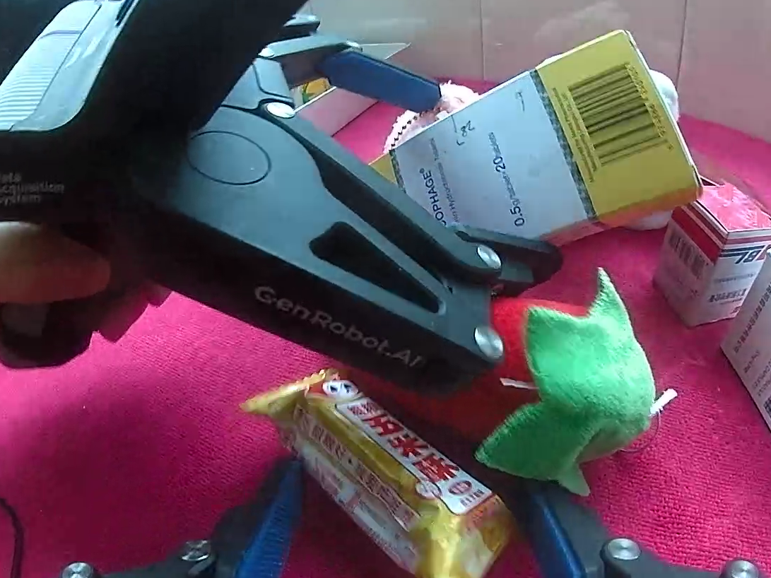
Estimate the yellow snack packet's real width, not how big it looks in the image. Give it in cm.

2.6 cm.

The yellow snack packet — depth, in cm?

8.8 cm.

